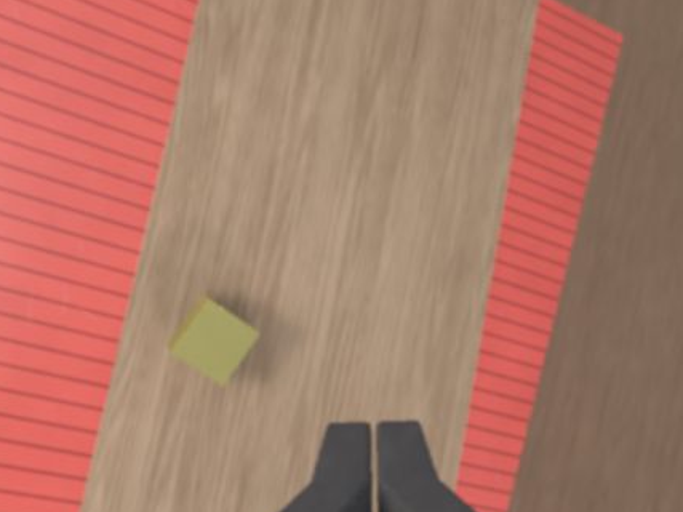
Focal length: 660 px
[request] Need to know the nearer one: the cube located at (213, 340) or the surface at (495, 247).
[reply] the cube located at (213, 340)
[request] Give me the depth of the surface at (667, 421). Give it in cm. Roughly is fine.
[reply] I'd say 143 centimetres.
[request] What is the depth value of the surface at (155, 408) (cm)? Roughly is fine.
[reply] It's about 42 centimetres away.
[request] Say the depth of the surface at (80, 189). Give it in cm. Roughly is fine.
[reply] Roughly 41 centimetres from the viewpoint.
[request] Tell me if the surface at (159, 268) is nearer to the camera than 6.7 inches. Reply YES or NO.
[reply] NO
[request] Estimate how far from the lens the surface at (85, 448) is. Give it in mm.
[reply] Somewhere near 409 millimetres.
